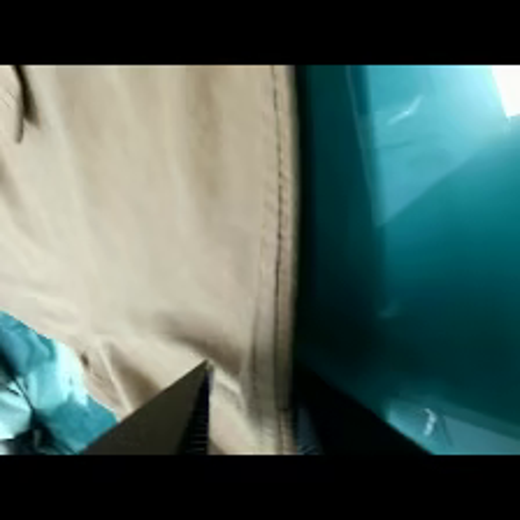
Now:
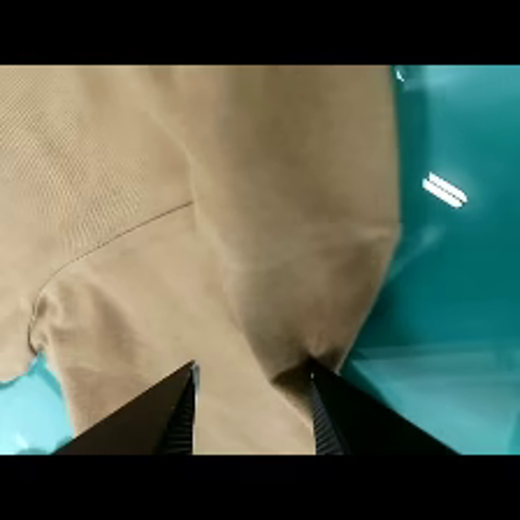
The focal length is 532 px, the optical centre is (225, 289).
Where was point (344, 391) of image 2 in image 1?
on the gripper
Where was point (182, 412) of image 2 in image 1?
on the gripper
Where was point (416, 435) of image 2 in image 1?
on the gripper
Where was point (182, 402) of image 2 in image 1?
on the gripper
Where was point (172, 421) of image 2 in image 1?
on the gripper
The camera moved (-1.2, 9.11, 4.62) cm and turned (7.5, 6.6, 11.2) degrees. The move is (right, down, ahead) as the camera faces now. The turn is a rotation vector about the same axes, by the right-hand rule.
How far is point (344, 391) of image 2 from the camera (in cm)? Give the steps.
Match in image 1: it moves with the camera, so can't triangulate
Depth ≈ 14.0 cm
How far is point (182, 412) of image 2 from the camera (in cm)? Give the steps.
Match in image 1: it moves with the camera, so can't triangulate
Depth ≈ 14.4 cm
